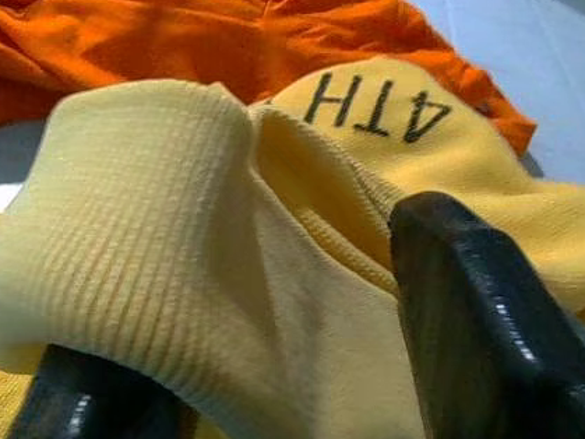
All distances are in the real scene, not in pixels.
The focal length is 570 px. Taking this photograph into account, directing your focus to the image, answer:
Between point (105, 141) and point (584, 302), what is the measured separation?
0.097m

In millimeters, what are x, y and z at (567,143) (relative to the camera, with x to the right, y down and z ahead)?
(198, -55, 420)

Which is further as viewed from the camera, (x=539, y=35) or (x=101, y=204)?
(x=539, y=35)

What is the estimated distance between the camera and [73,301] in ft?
0.189

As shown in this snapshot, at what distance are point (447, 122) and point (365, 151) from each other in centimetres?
2.4

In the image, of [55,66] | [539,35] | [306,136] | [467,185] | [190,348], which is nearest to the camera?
[190,348]

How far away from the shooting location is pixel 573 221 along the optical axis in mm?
128

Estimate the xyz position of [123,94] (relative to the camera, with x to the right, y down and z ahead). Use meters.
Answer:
(-0.023, -0.017, 0.076)

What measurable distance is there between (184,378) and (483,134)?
0.117 meters

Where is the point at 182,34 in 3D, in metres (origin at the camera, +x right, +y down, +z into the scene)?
(-0.050, -0.083, 0.252)

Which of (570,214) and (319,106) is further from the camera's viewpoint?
(319,106)

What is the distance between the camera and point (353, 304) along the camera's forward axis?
0.095 metres

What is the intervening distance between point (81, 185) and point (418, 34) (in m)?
0.294

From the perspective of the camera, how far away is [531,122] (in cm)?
35.6

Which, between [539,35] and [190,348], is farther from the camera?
[539,35]

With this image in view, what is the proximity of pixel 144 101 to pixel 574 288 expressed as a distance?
9.0 centimetres

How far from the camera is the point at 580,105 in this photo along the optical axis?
1.547 feet

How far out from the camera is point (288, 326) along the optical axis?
0.080 metres

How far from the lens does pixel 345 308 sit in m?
0.094

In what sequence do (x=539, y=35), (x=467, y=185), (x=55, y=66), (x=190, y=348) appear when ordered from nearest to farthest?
(x=190, y=348), (x=467, y=185), (x=55, y=66), (x=539, y=35)

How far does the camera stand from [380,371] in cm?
8.9

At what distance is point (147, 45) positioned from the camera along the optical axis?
0.247 meters

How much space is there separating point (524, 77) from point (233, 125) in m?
0.458
